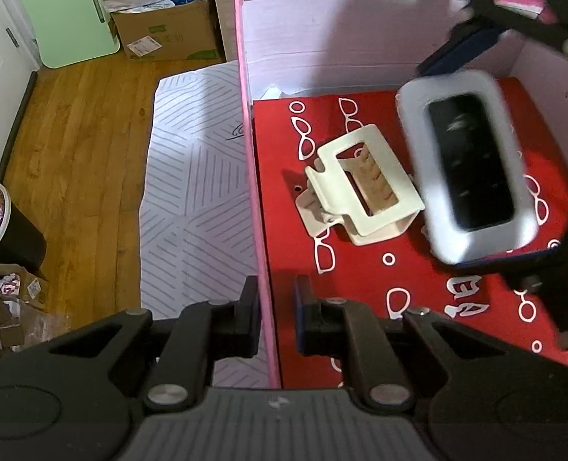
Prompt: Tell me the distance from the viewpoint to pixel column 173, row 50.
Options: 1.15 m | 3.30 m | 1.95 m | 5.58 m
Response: 1.15 m

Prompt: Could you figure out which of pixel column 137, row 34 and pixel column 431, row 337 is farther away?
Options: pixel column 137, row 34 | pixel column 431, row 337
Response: pixel column 137, row 34

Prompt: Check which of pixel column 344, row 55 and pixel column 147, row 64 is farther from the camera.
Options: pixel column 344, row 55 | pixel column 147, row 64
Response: pixel column 147, row 64

